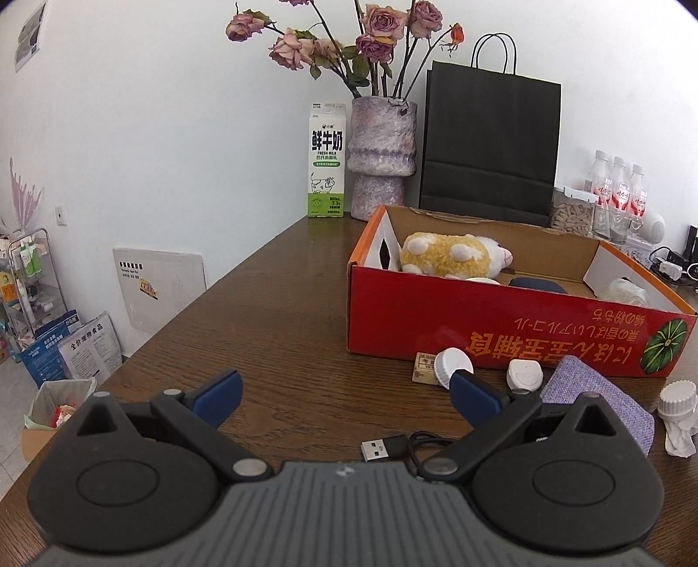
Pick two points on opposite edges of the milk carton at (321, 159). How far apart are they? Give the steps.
Actual size ~ 7.0 cm
Opposite edges: (308, 159), (344, 160)
Apparent size = sqrt((344 - 308)**2 + (160 - 159)**2) = 36 px
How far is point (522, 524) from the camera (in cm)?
3.8
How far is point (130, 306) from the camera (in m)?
1.03
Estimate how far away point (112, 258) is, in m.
0.96
